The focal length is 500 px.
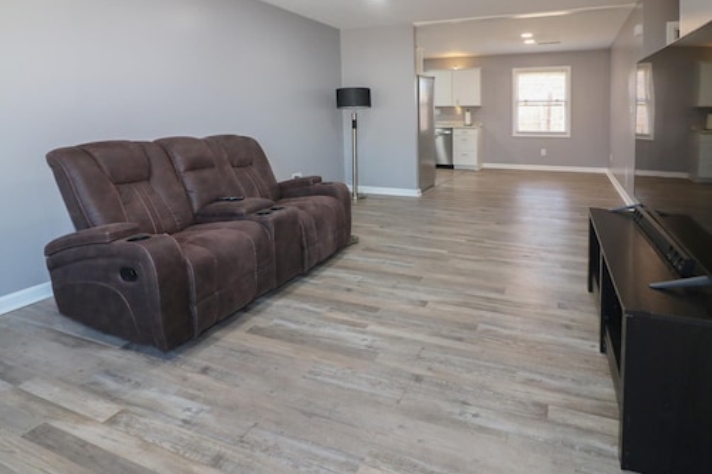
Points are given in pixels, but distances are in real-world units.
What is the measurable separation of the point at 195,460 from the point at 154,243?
1.09m

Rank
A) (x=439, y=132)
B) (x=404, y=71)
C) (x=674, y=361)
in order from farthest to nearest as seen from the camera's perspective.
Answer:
(x=439, y=132), (x=404, y=71), (x=674, y=361)

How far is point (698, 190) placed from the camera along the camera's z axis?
1743 mm

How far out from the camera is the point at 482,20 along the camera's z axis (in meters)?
6.10

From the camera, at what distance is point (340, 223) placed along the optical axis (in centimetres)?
405

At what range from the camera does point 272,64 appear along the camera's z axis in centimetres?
534

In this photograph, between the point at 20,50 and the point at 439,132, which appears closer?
the point at 20,50

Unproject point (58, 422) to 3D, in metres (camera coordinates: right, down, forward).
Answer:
(-1.12, 0.70, 1.94)

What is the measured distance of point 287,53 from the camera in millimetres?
5620

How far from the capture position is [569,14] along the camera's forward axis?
19.0 feet

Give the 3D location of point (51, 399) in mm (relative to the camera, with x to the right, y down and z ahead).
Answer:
(-1239, 663, 2095)

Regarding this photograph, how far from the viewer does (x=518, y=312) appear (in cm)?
287

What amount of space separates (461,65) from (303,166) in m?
5.35

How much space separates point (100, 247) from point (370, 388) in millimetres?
1493

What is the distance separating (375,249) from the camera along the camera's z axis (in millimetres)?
4300

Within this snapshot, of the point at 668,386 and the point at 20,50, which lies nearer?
the point at 668,386

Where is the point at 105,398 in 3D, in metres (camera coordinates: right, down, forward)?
(-1.03, 0.66, 2.11)

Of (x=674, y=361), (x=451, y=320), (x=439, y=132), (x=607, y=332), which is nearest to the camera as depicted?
(x=674, y=361)

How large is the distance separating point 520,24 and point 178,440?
6.46 meters

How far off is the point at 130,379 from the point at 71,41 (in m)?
2.33

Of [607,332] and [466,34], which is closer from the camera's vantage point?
[607,332]

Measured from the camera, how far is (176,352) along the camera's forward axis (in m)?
2.51

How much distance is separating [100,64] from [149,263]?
76.0 inches
